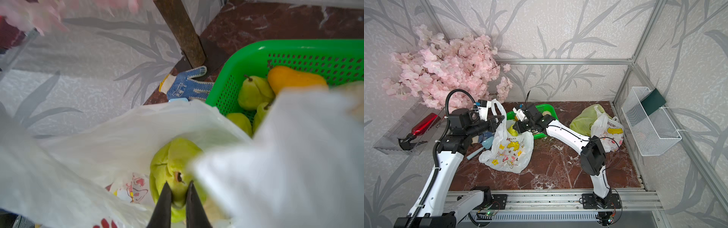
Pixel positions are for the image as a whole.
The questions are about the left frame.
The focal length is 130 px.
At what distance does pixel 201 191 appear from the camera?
0.329 ft

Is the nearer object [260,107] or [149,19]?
[260,107]

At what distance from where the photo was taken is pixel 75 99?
17.34 inches

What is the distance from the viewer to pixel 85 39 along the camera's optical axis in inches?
14.48

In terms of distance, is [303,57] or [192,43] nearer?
[303,57]

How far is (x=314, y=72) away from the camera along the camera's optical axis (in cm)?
21.5

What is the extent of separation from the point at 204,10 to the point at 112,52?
38.8 cm

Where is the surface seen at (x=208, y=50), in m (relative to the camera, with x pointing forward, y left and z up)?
(0.433, -0.105, 0.203)

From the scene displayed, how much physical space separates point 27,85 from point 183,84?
1.463ft

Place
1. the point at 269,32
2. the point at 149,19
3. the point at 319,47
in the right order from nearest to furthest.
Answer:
the point at 319,47
the point at 269,32
the point at 149,19

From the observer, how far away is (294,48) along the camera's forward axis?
21.3cm

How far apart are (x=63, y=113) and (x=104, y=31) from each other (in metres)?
0.296

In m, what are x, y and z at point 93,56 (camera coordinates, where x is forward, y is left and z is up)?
(0.400, 0.264, 0.171)

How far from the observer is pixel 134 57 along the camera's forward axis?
0.466 meters

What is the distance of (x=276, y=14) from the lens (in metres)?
0.357

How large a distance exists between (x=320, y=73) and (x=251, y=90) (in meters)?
0.103

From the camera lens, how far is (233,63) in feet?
0.863
